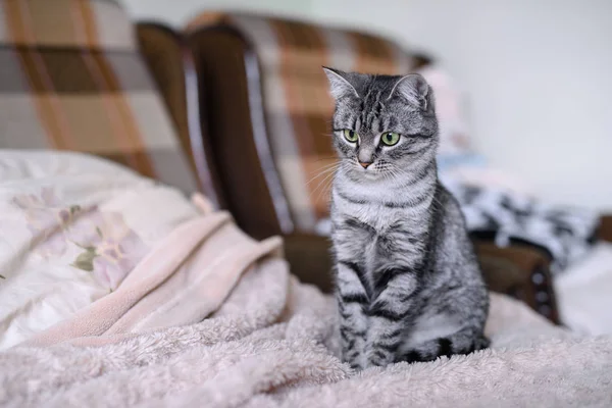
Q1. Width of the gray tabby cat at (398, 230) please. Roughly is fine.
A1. 16 cm

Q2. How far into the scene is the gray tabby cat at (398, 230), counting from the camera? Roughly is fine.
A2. 93 cm

